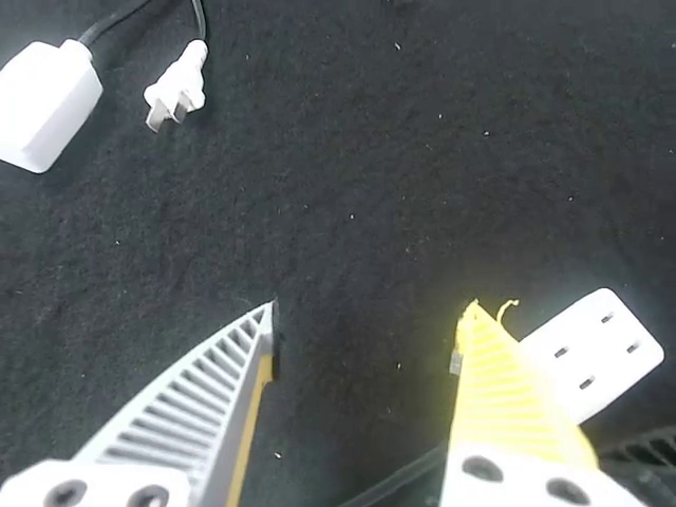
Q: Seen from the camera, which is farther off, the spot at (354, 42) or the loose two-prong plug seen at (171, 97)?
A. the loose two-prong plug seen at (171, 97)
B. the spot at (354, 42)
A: B.
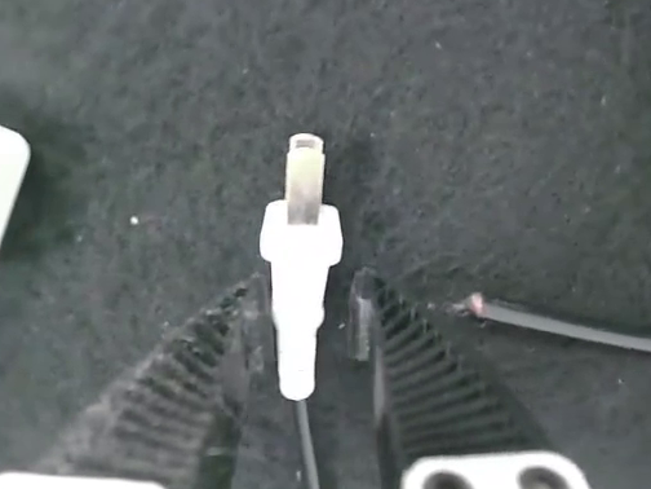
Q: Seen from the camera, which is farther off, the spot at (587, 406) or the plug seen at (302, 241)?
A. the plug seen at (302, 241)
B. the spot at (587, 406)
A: B.
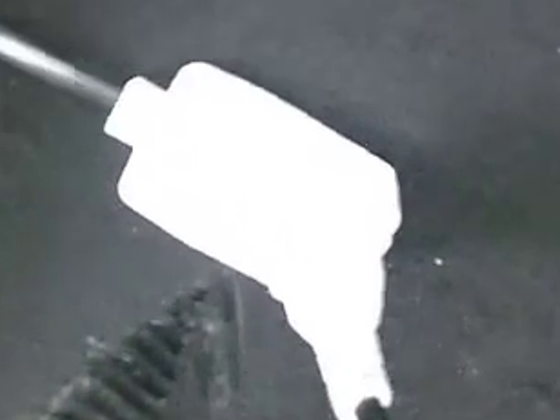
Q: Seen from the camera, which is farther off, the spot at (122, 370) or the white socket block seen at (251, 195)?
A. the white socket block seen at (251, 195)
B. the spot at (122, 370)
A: A.
